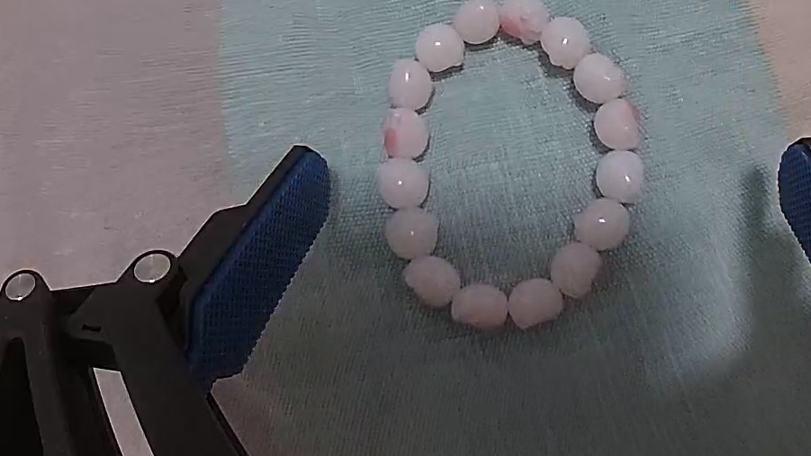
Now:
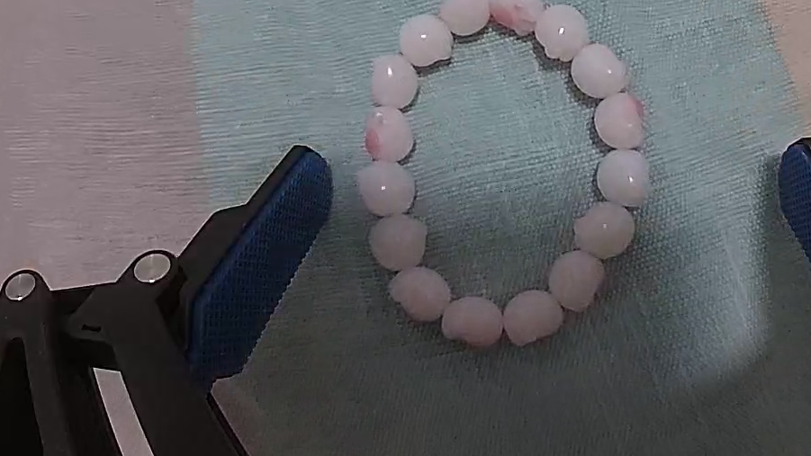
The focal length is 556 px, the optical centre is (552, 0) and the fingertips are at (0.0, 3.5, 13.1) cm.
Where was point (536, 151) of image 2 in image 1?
[538, 152]
